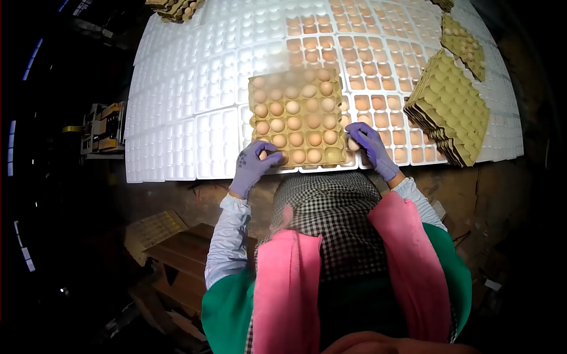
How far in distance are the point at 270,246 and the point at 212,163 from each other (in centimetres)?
46.8

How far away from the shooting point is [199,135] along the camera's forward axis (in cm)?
61.7

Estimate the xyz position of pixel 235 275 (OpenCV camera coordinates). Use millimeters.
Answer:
(-92, 195, 290)

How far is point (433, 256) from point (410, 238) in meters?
0.05

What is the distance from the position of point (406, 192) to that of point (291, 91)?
1.348 ft

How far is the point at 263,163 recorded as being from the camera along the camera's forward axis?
41.9cm

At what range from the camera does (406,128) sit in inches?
18.96

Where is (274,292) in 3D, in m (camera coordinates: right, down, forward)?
(-0.012, 0.143, 0.181)

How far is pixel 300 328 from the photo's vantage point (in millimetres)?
139

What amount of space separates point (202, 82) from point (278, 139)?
40.6 cm

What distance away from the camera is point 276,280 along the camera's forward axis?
0.632ft

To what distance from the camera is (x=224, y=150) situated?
60.0 cm

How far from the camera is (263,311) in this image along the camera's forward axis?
0.536 ft

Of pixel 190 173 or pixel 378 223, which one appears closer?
pixel 378 223

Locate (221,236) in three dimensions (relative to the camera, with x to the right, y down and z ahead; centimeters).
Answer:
(-14.0, 14.4, 36.8)

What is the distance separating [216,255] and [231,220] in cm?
9.0

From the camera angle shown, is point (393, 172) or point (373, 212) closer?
point (373, 212)

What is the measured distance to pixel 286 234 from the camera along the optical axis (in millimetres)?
237

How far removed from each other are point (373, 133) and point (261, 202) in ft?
3.74

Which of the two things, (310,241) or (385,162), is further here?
(385,162)

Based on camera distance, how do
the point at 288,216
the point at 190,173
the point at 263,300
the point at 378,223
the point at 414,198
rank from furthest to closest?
the point at 190,173 > the point at 414,198 > the point at 288,216 > the point at 378,223 > the point at 263,300

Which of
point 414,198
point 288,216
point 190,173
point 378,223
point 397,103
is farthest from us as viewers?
point 190,173

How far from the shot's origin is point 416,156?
0.51 m
